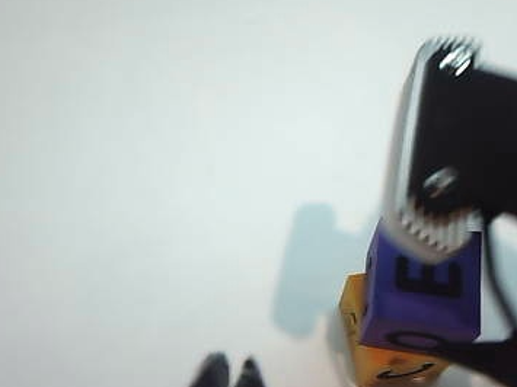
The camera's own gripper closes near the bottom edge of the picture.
### How far must I translate sideways so my jaws align with the purple block located at (420, 303)? In centimeters, please. Roughly is fine. Just the number. Count right as positive.
+7

### How far is the purple block located at (420, 303) in front of your fingers, counting only the gripper's forward direction? In centimeters, please. Roughly is fine. Just the number.
17

